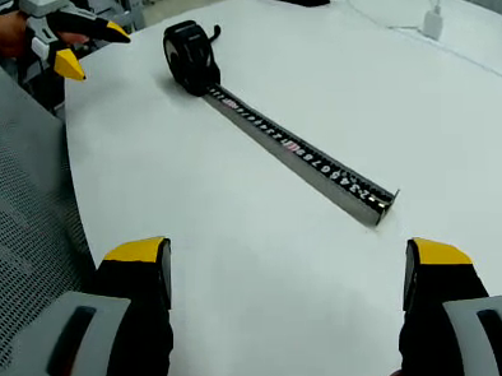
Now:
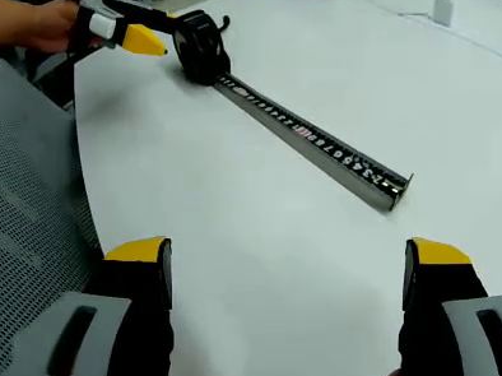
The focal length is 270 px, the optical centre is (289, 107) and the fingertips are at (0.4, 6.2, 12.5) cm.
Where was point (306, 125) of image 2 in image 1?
[294, 139]
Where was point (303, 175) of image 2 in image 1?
[292, 188]
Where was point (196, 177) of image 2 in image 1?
[186, 187]
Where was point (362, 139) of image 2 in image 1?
[348, 153]
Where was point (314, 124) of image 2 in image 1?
[302, 138]
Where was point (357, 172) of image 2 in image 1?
[344, 187]
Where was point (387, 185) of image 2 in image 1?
[373, 200]
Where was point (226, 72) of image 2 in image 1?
[216, 83]
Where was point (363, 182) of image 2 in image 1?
[350, 197]
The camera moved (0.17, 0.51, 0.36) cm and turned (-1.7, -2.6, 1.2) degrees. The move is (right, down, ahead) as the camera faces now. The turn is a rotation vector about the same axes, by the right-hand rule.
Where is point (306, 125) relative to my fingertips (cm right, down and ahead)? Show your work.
Match in image 1: (294, 139)
Lens distortion: small
Corrected for the turn = (294, 139) rotated by (1.7, 2.6, -1.2) degrees = (307, 131)
Disparity in y = 131 - 125 = 6 px, too small to triangulate
Estimated depth ≈ 24.6 cm
Right of the camera = (x - centre x) · depth / focal length = (306 - 289) · 24.6 / 270 = 1.5 cm
Down from the camera = (y - centre y) · depth / focal length = (125 - 107) · 24.6 / 270 = 1.6 cm
From the fingertips = (right, down, depth) - fingertips = (1.5, 1.6, 24.6) - (0.4, 6.2, 12.5) = (1.1, -4.6, 12.1) cm
Between the fingers? no
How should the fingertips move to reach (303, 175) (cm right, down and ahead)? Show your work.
Match in image 1: (292, 188)
Lens distortion: small
Corrected for the turn = (292, 188) rotated by (1.7, 2.6, -1.2) degrees = (306, 179)
Disparity in y = 179 - 175 = 4 px, too small to triangulate
Estimated depth ≈ 21.3 cm
Right of the camera ≈ 1.2 cm
Down from the camera ≈ 5.5 cm
From the fingertips = (right, down, depth) - fingertips = (1.2, 5.5, 21.3) - (0.4, 6.2, 12.5) = (0.8, -0.7, 8.8) cm
Between the fingers? no
